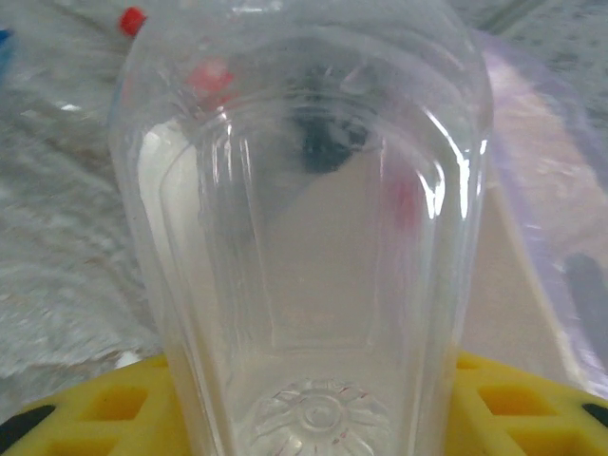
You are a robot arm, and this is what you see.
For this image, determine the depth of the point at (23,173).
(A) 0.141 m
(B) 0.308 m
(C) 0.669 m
B

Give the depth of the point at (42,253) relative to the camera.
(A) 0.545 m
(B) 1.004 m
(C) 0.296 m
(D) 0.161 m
C

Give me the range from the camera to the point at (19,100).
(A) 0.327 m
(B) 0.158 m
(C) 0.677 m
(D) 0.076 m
A

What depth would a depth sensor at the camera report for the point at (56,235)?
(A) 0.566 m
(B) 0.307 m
B

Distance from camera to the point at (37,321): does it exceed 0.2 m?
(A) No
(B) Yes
B

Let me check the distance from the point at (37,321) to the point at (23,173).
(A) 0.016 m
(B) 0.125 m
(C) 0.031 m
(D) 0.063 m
B

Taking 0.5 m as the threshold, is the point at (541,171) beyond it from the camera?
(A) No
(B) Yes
A

